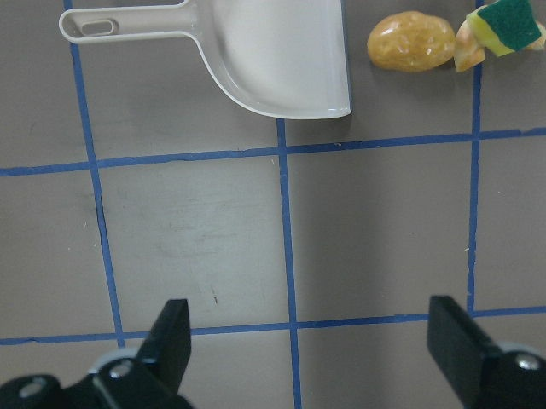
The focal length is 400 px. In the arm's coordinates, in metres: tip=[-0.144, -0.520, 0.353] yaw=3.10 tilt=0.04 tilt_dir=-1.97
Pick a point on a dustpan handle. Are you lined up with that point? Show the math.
Dustpan handle: pixel (108, 25)
Going straight down, the gripper lands at: (292, 186)
Gap right in the image ≈ -0.182 m
Gap up in the image ≈ 0.177 m
Image right, in the arm's axes = (cos(yaw), sin(yaw)) = (cos(3.10), sin(3.10)) = (-0.999, 0.042)
Image up, in the arm's axes = (-sin(yaw), cos(yaw)) = (-0.042, -0.999)
Move = gap right × image right + gap up × image up = -0.182 × (-0.999, 0.042) + 0.177 × (-0.042, -0.999) = (0.174, -0.184) m
Target = tip + move = (-0.144, -0.520) + (0.174, -0.184) = (0.030, -0.704) m
Distance to move = √(0.174² + (-0.184)²) = 0.253 m
Lined up (within 0.02 m)? 0.253 ≥ 0.02, so no
